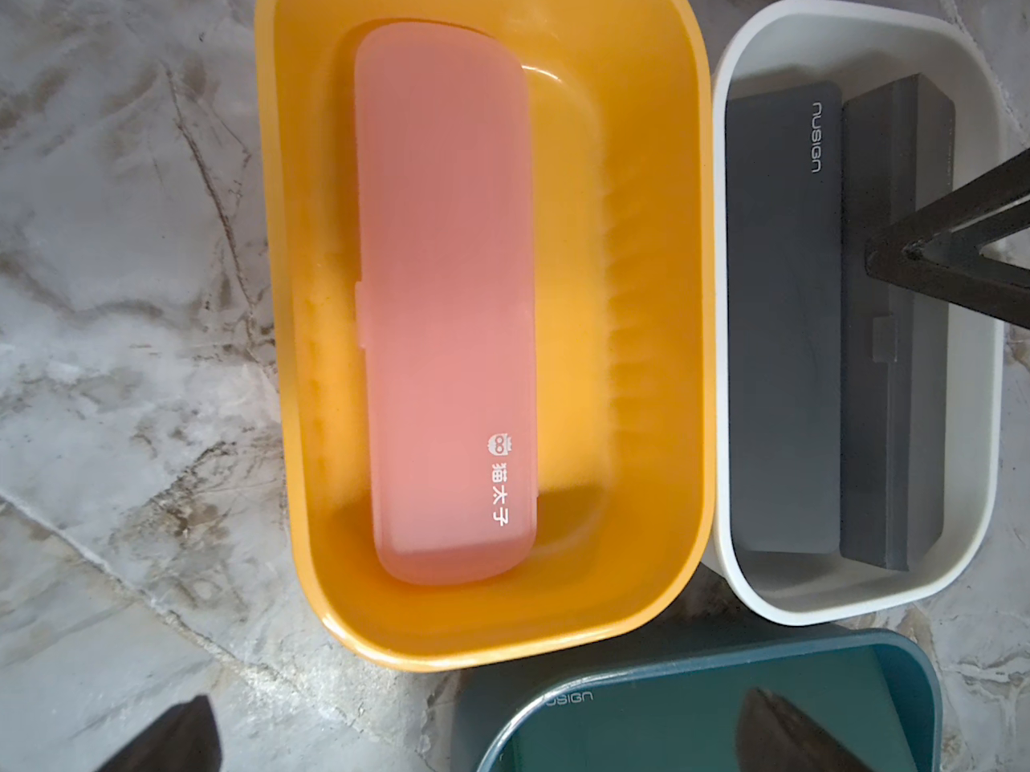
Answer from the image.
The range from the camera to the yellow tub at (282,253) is 17 cm.
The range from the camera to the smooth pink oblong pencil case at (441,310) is 22 cm.
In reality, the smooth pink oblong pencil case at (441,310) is 8 cm wide.
